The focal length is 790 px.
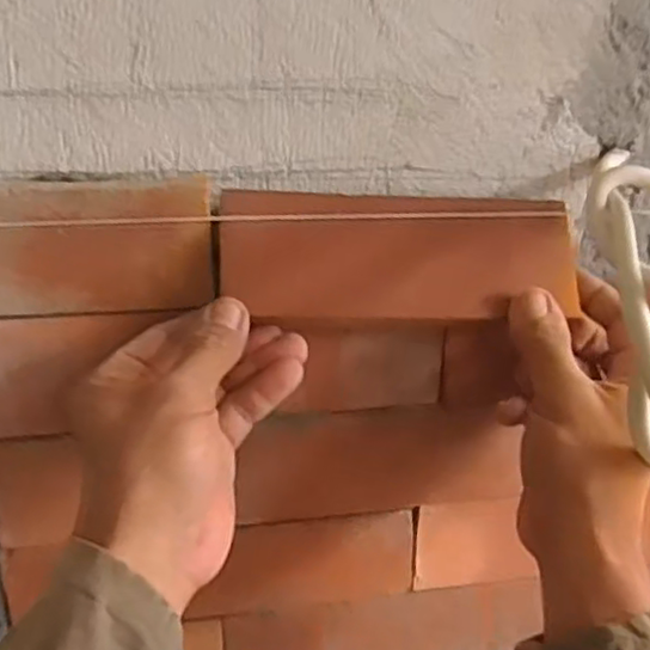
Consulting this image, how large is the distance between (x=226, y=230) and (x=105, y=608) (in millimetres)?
173

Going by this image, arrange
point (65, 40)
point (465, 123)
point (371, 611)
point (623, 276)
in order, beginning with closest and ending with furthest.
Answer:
1. point (623, 276)
2. point (65, 40)
3. point (465, 123)
4. point (371, 611)

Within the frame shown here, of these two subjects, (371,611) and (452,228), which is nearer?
(452,228)

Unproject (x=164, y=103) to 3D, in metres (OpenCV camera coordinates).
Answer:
(-0.074, -0.102, 0.374)

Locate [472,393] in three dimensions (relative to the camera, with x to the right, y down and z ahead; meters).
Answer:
(0.080, 0.037, 0.423)

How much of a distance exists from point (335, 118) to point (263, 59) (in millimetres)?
43

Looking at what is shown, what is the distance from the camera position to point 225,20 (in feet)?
1.194

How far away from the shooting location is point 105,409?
31.2 cm

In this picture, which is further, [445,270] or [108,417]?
[445,270]

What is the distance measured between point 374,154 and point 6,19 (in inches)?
6.84

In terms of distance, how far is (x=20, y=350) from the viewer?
388 millimetres

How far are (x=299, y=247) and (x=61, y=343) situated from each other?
0.130 meters

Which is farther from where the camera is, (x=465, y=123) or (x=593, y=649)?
(x=465, y=123)

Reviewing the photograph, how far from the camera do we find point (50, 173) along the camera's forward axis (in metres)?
0.377

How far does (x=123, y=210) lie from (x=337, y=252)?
9.9cm

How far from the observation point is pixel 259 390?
0.361 meters

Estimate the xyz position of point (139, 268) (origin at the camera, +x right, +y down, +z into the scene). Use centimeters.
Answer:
(-8.5, -2.6, 36.9)

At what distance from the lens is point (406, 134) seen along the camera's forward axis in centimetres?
39.2

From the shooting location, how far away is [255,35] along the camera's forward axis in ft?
1.206

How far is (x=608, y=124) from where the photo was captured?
405 millimetres

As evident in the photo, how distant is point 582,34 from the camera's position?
1.273 ft

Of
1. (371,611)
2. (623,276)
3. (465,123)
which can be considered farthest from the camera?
(371,611)

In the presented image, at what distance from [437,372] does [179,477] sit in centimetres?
17.0
